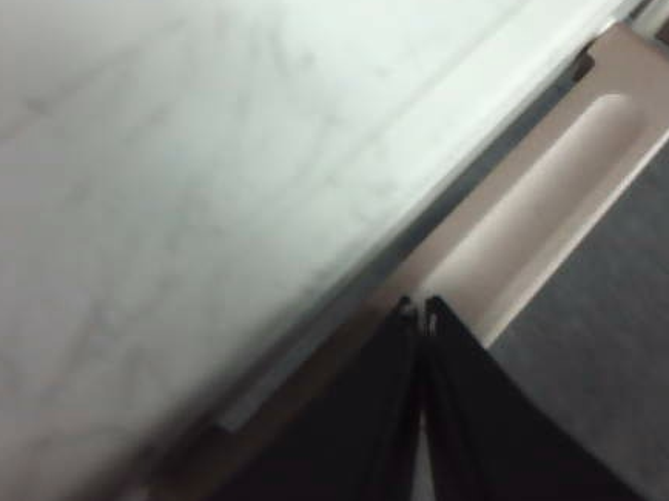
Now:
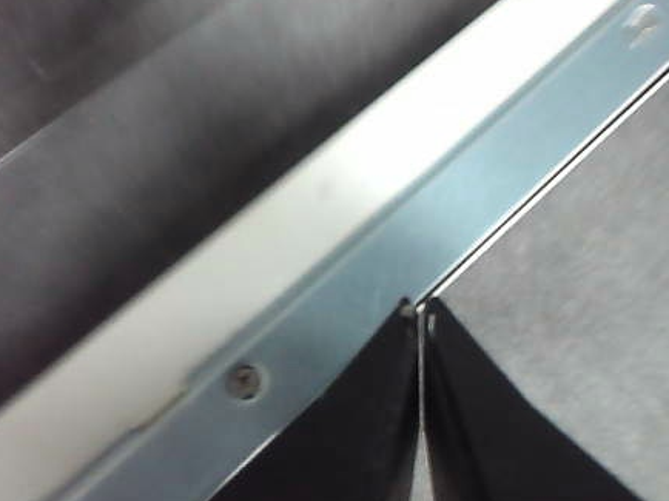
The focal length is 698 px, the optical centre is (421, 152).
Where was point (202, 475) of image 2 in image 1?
out of view
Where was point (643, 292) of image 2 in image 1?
out of view
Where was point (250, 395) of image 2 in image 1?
out of view
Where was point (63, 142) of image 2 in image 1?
out of view
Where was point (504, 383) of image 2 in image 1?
on the gripper
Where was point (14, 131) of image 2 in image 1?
out of view
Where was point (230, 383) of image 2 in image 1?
out of view
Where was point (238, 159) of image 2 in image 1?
out of view
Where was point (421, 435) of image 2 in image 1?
on the gripper
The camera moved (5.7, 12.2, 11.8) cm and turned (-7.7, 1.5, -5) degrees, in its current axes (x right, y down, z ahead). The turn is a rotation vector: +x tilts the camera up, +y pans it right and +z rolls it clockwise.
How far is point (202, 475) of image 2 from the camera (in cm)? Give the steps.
Same point in image 1: out of view, so can't triangulate
Estimated depth ≈ 13.0 cm
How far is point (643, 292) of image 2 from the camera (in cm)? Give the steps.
Same point in image 1: out of view, so can't triangulate
Estimated depth ≈ 19.8 cm
